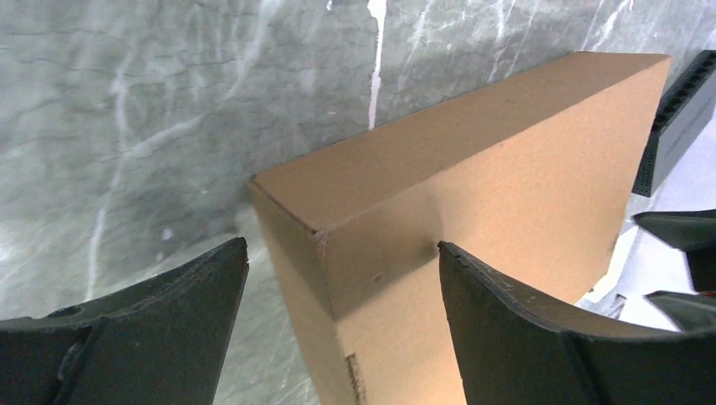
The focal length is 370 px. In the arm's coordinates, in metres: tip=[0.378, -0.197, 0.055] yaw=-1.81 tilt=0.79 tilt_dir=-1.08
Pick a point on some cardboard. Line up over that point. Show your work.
Cardboard: pixel (496, 173)
Spot straight below the gripper: (342, 247)
Error right in the picture ≈ 0.067 m
Error up in the picture ≈ 0.026 m
Picture right, in the arm's axes = (cos(yaw), sin(yaw)) = (cos(-1.81), sin(-1.81)) = (-0.237, -0.972)
Picture up, in the arm's axes = (-sin(yaw), cos(yaw)) = (0.972, -0.237)
Move = error right × picture right + error up × picture up = 0.067 × (-0.237, -0.972) + 0.026 × (0.972, -0.237) = (0.009, -0.071) m
Goal = tip + move = (0.378, -0.197) + (0.009, -0.071) = (0.387, -0.268) m
Length of the move = √(0.009² + (-0.071)²) = 0.072 m
Lined up already (within 0.02 m)? 0.072 ≥ 0.02, so no
